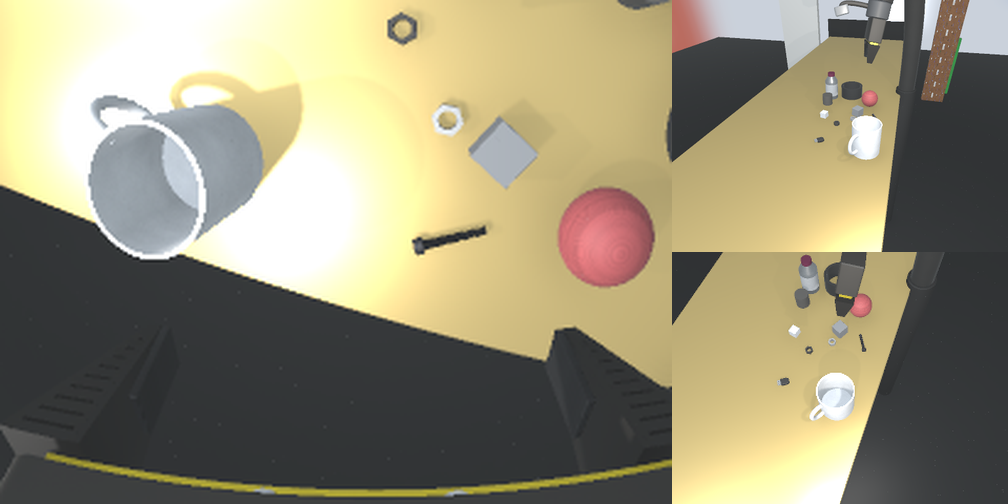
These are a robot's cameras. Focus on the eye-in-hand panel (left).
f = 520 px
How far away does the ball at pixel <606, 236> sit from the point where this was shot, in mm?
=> 285
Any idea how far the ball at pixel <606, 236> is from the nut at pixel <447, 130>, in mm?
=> 125
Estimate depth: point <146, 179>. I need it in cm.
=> 36.9
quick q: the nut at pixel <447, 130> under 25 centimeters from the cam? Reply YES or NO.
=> NO.
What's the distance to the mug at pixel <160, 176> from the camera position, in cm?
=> 38.9
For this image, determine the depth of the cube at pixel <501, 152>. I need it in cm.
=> 31.2
